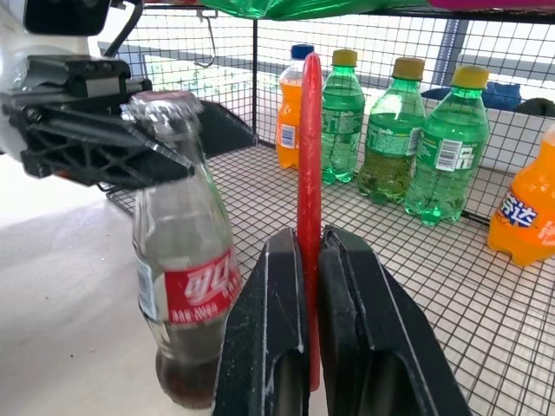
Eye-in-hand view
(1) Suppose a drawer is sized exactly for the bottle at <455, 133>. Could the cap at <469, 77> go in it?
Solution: Yes
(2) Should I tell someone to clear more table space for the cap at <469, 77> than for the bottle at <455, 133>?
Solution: No
